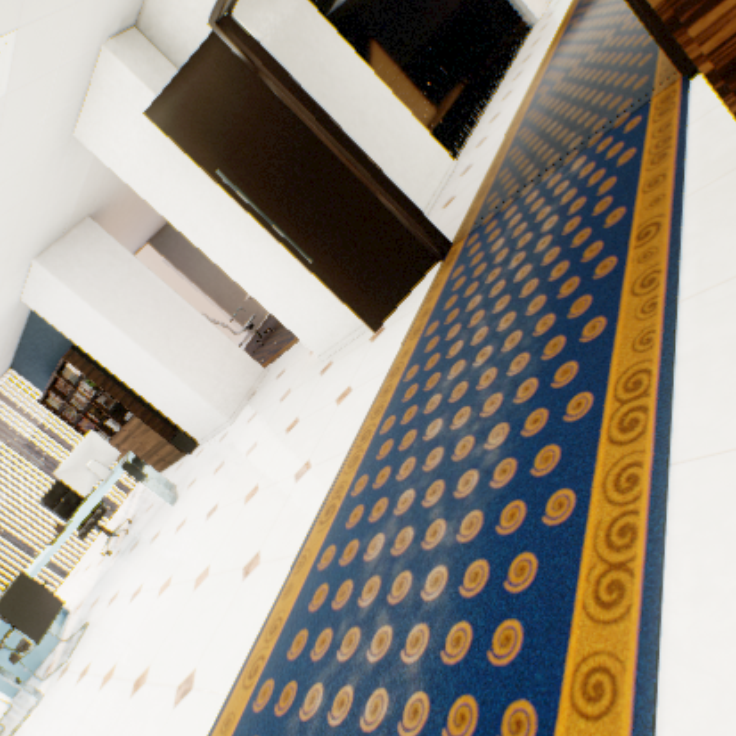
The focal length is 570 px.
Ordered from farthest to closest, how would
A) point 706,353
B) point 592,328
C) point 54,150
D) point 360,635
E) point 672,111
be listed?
point 54,150
point 672,111
point 592,328
point 360,635
point 706,353

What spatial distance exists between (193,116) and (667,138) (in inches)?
123

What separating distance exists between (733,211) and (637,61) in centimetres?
294

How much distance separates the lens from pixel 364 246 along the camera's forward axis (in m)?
4.76

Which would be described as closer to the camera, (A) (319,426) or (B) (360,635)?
(B) (360,635)

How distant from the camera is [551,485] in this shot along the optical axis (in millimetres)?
1921

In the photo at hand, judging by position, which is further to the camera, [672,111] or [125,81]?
[125,81]

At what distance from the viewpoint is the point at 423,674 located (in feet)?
5.62

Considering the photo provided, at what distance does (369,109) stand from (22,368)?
693 cm

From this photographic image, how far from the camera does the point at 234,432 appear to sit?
659cm

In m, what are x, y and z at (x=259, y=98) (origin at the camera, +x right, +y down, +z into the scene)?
(-0.85, -2.03, 4.40)

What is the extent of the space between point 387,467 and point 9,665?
561 cm

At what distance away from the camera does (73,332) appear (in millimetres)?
6988

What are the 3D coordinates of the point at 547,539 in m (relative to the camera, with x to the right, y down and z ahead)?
(0.53, 0.52, 1.76)

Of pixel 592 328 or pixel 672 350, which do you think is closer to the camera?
pixel 672 350

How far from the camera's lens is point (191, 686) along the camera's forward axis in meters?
2.78

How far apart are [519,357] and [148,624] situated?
330cm

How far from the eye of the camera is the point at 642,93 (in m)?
4.04

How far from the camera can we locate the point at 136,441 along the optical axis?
8.36 m

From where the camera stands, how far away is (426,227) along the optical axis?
16.0ft

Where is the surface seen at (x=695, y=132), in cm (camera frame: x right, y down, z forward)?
(156, -112, 304)

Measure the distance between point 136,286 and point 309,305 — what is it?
296 centimetres

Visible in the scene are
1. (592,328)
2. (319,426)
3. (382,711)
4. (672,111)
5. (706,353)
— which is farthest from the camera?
(319,426)
